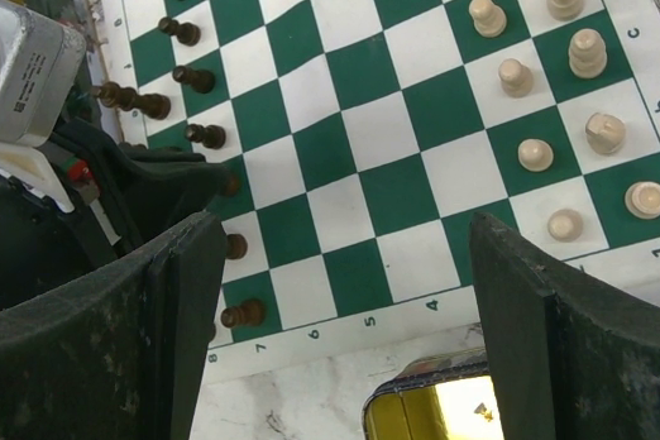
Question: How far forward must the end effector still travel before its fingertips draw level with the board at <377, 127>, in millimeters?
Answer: 130 mm.

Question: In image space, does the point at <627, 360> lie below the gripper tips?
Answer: Yes.

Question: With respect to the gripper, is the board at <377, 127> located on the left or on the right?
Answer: Right.

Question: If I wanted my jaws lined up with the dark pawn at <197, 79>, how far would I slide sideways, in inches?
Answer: Left 3.9 in.

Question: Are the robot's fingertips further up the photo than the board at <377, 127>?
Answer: No.

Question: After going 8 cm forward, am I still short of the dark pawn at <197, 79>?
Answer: Yes.

